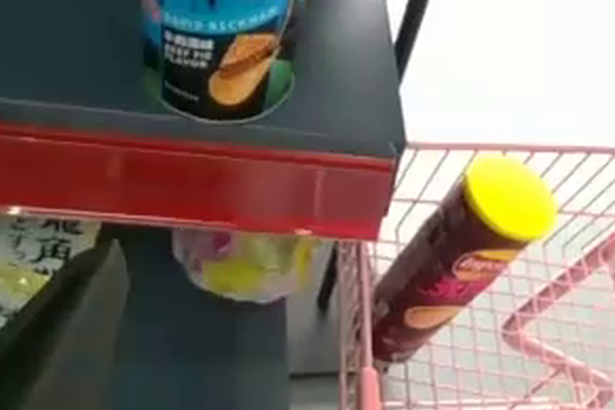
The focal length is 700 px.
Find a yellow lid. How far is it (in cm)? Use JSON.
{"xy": [510, 197], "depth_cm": 44.4}
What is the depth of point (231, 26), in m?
0.24
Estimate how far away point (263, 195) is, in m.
0.29
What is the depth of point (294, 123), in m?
0.28
